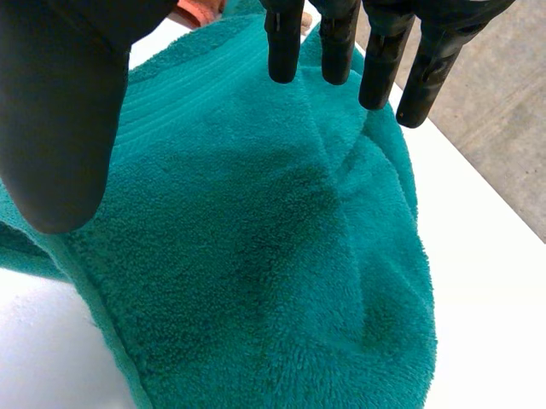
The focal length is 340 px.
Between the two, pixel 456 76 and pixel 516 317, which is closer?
pixel 516 317

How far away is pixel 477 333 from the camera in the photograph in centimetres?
26.8

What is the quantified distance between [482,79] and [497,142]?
0.391ft

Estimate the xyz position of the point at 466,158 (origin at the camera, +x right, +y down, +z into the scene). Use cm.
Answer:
(37.4, -8.2, 63.7)

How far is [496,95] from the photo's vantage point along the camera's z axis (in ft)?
1.949

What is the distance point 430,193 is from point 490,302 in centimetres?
13.9

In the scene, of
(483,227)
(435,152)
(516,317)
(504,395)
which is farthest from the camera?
(435,152)

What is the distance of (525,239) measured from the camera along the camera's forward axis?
0.510 metres

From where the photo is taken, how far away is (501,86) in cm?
58.8

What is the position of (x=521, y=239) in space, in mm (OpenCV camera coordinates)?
(376, 57, 498)

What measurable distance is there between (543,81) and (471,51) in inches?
5.17

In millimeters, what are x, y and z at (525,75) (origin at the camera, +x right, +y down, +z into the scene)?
(432, -214, 562)

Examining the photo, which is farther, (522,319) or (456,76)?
(456,76)

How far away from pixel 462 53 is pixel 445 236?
45.6cm

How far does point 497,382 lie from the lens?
244 millimetres

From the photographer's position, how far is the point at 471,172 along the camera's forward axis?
587 mm

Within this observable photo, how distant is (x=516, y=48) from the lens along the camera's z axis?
0.567 meters

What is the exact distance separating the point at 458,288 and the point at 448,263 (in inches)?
1.04

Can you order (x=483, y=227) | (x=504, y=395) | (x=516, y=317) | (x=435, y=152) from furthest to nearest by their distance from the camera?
1. (x=435, y=152)
2. (x=483, y=227)
3. (x=516, y=317)
4. (x=504, y=395)

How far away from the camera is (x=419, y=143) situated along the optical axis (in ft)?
1.684

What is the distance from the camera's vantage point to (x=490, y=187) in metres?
0.599

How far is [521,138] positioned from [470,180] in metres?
0.128

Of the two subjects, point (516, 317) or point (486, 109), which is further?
point (486, 109)
